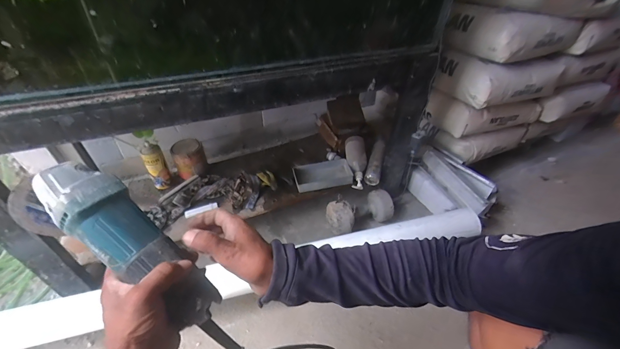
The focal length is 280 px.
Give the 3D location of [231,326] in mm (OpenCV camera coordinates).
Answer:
(-207, 398, 732)

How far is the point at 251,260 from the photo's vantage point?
12.10 inches

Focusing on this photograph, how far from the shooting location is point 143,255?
302 millimetres

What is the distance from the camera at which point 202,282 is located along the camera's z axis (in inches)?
13.47

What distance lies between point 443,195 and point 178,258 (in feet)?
2.937

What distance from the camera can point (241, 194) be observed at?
94.1 cm

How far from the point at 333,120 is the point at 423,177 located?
40.1 cm

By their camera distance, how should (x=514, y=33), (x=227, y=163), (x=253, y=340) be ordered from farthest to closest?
(x=227, y=163) → (x=514, y=33) → (x=253, y=340)

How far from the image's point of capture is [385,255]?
14.03 inches

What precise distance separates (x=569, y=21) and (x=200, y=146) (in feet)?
4.051

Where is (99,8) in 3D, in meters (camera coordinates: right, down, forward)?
(-0.339, -0.266, 0.449)

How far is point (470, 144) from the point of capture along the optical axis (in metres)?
1.051

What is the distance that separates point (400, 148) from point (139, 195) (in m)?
0.921

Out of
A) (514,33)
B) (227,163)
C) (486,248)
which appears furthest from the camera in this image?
(227,163)

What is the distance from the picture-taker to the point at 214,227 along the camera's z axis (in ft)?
1.290

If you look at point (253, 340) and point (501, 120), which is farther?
point (501, 120)

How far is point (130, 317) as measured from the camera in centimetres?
25.8

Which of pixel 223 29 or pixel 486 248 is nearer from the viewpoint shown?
pixel 486 248

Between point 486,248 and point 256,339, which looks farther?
point 256,339

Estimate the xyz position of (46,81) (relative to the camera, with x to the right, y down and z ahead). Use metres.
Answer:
(-0.451, -0.159, 0.478)

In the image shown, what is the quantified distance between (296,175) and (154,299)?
0.776m

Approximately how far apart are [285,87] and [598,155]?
5.055 ft

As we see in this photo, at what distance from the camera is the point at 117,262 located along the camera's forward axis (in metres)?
0.299
